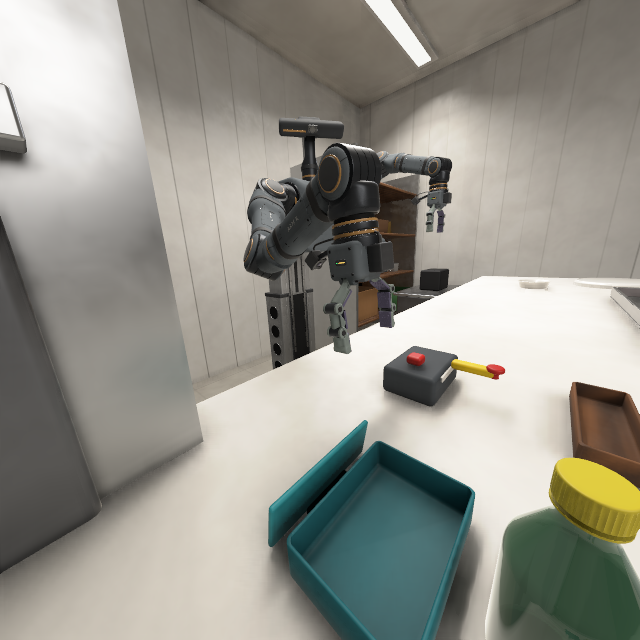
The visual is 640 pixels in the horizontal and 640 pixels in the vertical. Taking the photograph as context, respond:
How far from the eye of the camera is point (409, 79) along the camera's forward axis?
9.412ft

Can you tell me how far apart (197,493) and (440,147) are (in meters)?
3.727

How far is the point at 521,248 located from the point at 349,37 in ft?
8.541

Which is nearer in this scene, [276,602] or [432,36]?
[276,602]

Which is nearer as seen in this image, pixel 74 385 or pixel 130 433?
pixel 74 385

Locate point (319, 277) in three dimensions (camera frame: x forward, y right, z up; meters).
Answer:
(2.692, -0.005, 0.458)

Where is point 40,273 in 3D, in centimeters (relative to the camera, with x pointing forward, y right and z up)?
(21.3, -23.8, 4.0)

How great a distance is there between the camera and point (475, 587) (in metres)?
0.185

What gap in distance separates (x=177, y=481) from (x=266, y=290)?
8.278ft

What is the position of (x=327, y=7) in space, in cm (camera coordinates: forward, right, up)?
(198.2, 6.0, 248.1)

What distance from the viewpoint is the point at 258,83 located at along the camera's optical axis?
232.1 centimetres

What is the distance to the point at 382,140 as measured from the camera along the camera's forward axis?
3.302m

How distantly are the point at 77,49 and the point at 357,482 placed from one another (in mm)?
468

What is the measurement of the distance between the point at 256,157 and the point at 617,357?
9.169 feet

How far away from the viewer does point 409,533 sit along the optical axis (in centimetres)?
21.9

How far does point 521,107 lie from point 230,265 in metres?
3.147

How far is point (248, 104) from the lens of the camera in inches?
89.77

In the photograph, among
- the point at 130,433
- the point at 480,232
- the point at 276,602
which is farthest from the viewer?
the point at 480,232

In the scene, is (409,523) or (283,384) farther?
(283,384)

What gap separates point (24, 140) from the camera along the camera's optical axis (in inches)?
7.05

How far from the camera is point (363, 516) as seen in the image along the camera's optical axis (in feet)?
0.771

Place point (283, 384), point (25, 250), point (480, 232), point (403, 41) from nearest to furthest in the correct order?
point (25, 250) < point (283, 384) < point (403, 41) < point (480, 232)

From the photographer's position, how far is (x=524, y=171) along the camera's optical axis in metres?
2.455
